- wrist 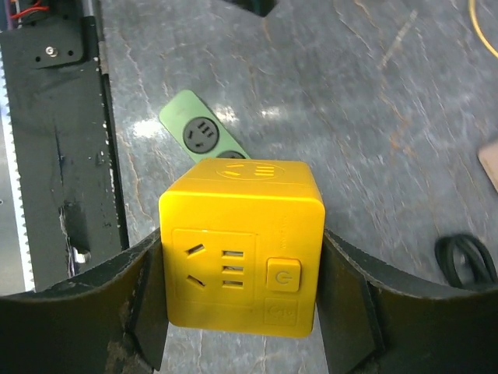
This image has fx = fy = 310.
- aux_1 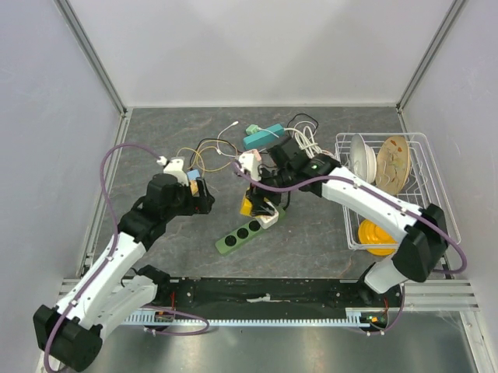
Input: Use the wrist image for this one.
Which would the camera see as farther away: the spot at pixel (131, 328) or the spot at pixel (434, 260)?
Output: The spot at pixel (434, 260).
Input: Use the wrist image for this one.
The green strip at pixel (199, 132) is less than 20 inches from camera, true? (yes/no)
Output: Yes.
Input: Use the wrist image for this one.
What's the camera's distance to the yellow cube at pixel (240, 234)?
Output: 4.2 inches.
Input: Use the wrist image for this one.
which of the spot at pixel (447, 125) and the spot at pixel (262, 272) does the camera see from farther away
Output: The spot at pixel (447, 125).
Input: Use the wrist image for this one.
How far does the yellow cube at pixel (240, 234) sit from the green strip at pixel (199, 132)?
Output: 8.3 inches.
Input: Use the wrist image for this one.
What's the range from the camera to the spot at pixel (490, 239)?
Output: 11.8 inches.
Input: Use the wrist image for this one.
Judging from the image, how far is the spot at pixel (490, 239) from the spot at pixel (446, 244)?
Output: 2.0 inches.
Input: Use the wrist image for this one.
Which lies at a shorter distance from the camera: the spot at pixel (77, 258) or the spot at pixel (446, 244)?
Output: The spot at pixel (446, 244).
